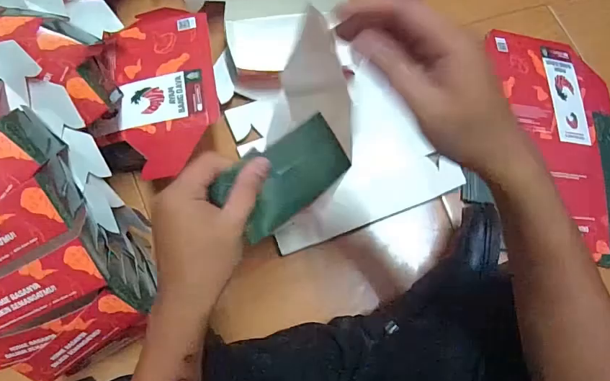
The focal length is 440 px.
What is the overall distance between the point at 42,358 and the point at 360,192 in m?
0.445

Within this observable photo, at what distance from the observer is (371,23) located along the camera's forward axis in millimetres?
262

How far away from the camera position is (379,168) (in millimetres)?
594

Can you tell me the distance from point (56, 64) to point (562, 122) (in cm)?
70.8

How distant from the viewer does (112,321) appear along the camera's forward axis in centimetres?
41.8

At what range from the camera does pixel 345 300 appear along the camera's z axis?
1.925 ft

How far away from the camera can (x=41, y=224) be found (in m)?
0.333

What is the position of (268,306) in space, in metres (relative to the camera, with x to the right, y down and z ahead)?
(-0.047, 0.154, 0.578)

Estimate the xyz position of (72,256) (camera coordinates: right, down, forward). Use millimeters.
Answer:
(-204, 54, 351)

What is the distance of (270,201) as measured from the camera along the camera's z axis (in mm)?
353

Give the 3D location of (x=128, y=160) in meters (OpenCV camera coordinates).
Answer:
(-0.238, -0.046, 0.574)

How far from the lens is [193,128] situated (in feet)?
1.736

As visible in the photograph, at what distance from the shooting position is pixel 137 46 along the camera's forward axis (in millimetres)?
563

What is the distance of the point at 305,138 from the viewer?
0.351 meters
